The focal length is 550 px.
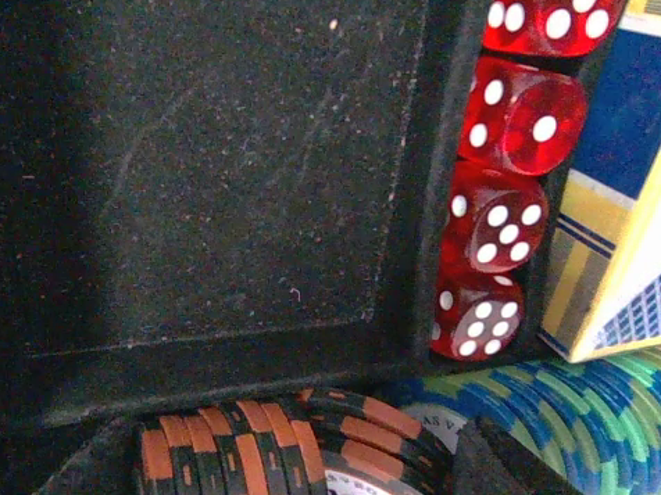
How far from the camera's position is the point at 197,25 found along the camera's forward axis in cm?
7.9

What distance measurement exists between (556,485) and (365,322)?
0.053m

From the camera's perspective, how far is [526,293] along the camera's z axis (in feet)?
0.379

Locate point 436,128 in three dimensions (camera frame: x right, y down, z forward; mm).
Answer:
(18, -20, 94)

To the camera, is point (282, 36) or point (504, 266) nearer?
point (282, 36)

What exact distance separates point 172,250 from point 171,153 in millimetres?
18

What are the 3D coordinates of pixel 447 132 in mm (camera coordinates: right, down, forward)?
(20, -20, 95)

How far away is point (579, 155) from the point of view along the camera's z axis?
10.5 centimetres

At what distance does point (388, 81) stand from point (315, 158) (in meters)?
0.018

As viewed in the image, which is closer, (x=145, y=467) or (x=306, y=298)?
(x=145, y=467)

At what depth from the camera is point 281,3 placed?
0.082m

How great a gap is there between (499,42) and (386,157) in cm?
2.6

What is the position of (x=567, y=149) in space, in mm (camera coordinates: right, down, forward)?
(42, -18, 100)

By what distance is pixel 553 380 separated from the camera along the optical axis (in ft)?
0.398

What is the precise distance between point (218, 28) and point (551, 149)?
0.061m

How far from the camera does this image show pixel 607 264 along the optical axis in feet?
0.345

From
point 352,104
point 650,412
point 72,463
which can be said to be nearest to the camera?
point 72,463

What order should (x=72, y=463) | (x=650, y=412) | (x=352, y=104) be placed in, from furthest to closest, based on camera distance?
(x=650, y=412) > (x=352, y=104) > (x=72, y=463)

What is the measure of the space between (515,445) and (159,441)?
0.182ft

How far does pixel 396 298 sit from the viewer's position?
11.1cm

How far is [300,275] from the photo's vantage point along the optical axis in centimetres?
10.5

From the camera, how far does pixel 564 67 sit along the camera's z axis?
9.7 cm
